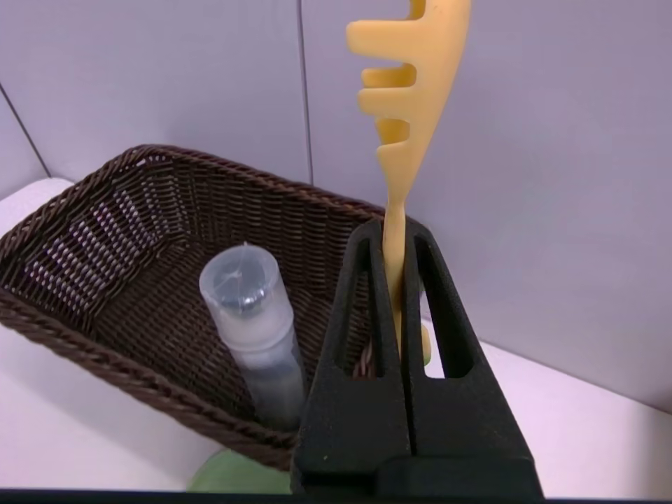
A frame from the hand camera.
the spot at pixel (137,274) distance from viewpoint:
16.8 inches
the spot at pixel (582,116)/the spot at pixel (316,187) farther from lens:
The spot at pixel (316,187)
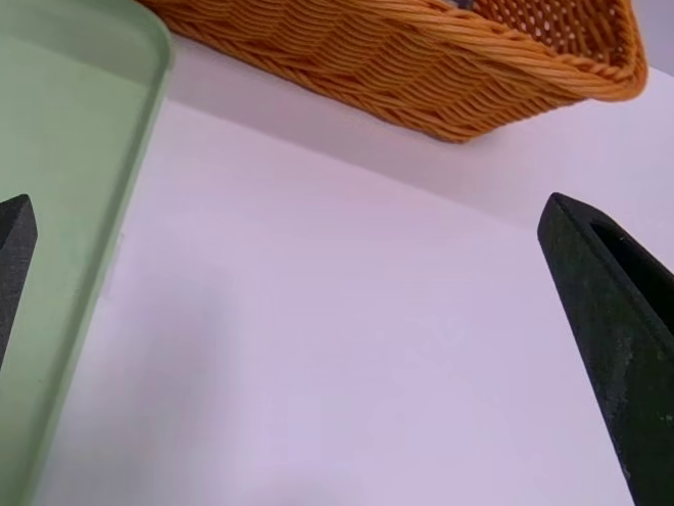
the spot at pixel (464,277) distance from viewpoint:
13.1 inches
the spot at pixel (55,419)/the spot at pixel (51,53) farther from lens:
The spot at pixel (51,53)
